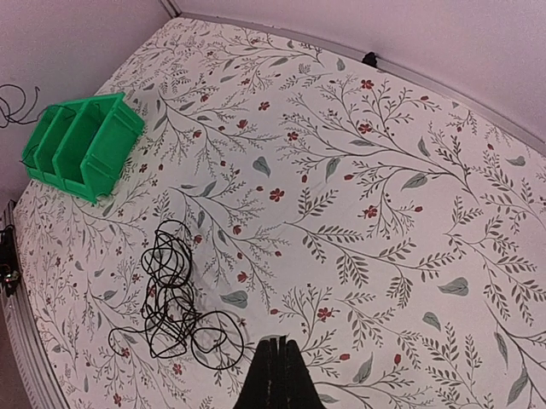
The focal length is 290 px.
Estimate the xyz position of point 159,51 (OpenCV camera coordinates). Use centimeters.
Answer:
(-27.0, -35.4, 58.2)

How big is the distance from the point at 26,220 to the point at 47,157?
0.192 metres

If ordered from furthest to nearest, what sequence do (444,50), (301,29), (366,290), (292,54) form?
(301,29), (292,54), (444,50), (366,290)

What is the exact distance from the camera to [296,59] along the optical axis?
1.367 ft

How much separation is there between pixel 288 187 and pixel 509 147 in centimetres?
27.4

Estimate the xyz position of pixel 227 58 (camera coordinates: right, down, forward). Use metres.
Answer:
(-0.084, -0.259, 0.475)

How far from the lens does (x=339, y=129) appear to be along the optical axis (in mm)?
341

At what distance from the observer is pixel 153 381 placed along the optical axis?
288 mm

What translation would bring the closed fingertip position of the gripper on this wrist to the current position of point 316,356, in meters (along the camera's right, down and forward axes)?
(0.039, 0.096, 0.158)

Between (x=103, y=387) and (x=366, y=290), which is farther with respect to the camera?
(x=103, y=387)

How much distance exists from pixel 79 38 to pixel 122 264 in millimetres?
616

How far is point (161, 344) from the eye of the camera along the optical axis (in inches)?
11.98

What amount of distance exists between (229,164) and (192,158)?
0.217 feet

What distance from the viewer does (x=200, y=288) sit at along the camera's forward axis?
318 millimetres

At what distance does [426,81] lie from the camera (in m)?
0.335

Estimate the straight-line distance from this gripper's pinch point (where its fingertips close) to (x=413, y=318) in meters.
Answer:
0.201

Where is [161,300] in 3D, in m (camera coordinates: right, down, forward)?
(-0.139, 0.121, 0.328)

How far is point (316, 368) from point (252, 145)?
275 millimetres

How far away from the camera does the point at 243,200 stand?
34.5cm

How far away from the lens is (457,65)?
0.289 m

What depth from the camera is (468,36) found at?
0.242 metres

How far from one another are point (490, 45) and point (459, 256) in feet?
0.772

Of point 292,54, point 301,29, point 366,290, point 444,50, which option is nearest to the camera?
point 366,290

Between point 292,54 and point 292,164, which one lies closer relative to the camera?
point 292,164

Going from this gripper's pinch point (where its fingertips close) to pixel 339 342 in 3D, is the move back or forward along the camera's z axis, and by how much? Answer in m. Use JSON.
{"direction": "forward", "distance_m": 0.157}

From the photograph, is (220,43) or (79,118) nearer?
(79,118)

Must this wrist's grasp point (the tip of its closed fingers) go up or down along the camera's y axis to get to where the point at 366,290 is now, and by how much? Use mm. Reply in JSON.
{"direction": "down", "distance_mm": 32}
